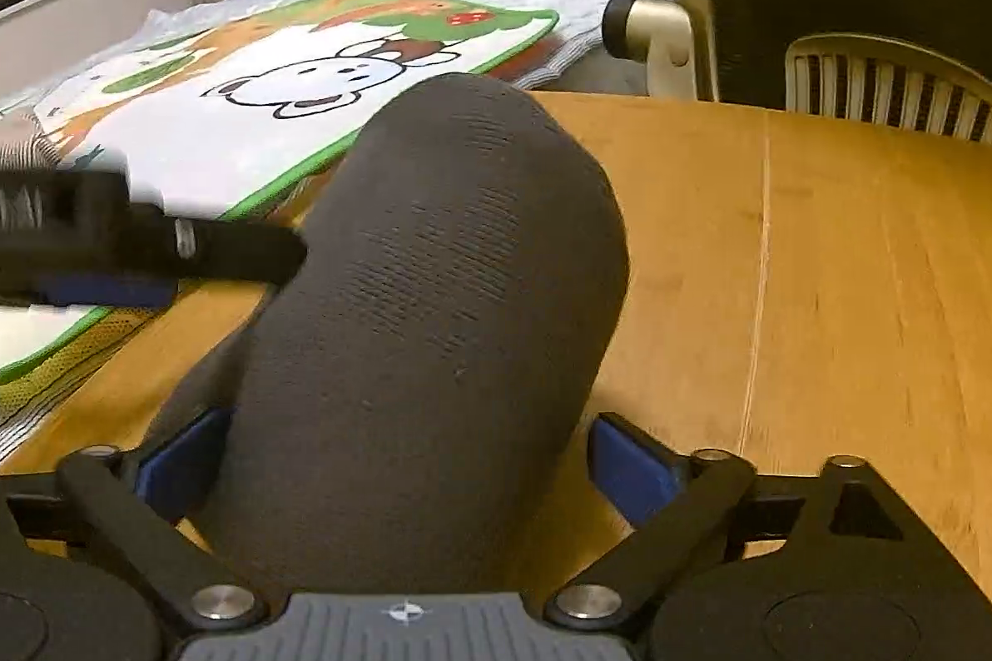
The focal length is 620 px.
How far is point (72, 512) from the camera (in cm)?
7.3
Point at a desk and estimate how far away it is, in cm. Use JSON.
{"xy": [857, 291], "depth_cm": 20.8}
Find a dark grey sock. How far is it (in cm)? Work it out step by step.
Position in the image: (433, 291)
Endpoints: (286, 285), (576, 421)
Apparent size = √((576 − 286)² + (421 − 285)²) = 320 px
Physical size ≈ 7.2 cm
Distance = focal length × physical size ÷ apparent size = 620 × 7.2 ÷ 320 = 13.9 cm
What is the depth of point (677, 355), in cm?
20.7
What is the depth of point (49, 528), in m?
0.075
